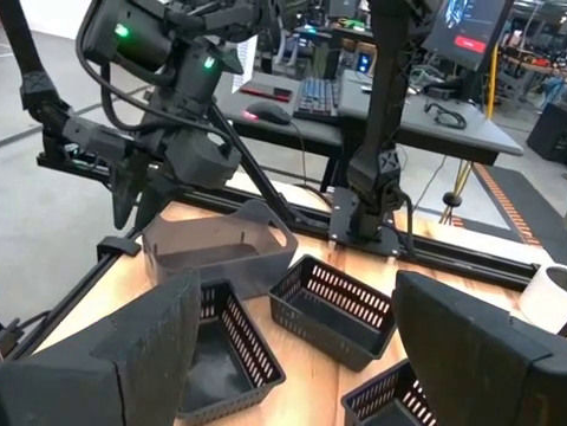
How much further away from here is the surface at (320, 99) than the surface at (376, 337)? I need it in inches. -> 25.9 inches
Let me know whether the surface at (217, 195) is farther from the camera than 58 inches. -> no
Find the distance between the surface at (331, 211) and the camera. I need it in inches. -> 30.6 inches
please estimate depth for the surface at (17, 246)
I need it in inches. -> 66.8 inches
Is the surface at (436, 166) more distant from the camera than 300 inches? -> no
